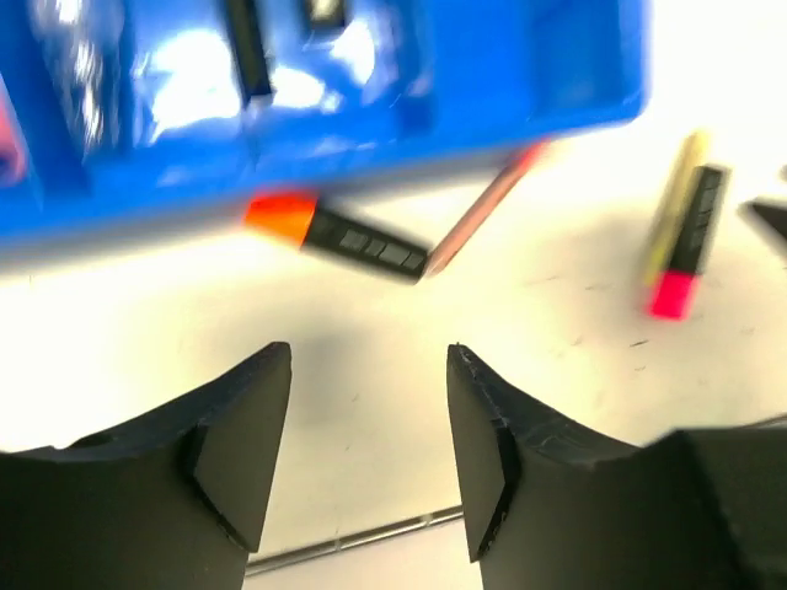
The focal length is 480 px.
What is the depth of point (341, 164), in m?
0.19
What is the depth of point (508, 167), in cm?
28.8
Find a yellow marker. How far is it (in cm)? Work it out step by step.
Location: (692, 156)
Opposite edges: (645, 283), (701, 131)
Apparent size = sqrt((701 - 645)^2 + (283 - 131)^2) = 162 px
Real size ≈ 10.6 cm
Depth = focal length * real size / apparent size = 480 * 10.6 / 162 = 31.4 cm
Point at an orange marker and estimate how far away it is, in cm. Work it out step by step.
Location: (293, 215)
Opposite edges: (254, 198), (424, 267)
Apparent size = sqrt((424 - 254)^2 + (267 - 198)^2) = 183 px
Real size ≈ 10.2 cm
Depth = focal length * real size / apparent size = 480 * 10.2 / 183 = 26.8 cm
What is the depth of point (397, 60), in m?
0.26
